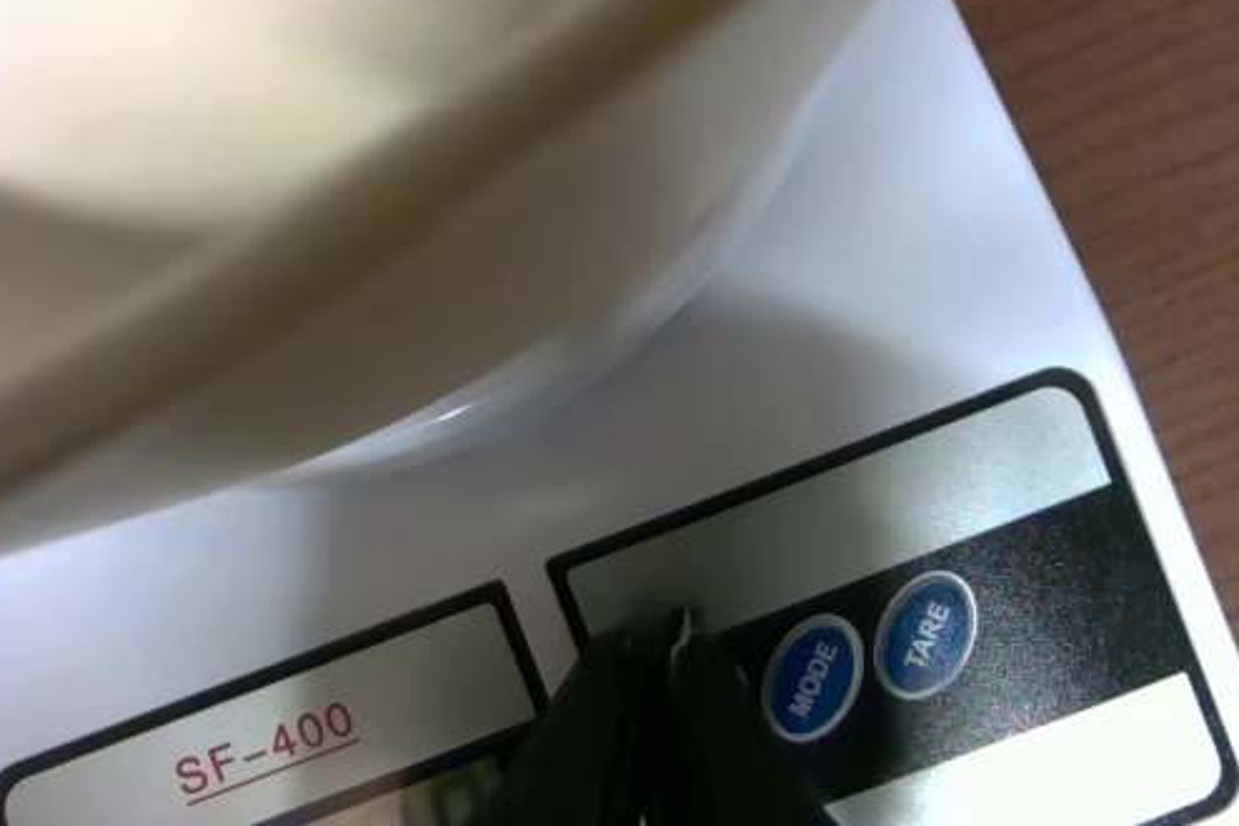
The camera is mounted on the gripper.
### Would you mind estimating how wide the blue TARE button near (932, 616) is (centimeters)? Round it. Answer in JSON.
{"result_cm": 1}

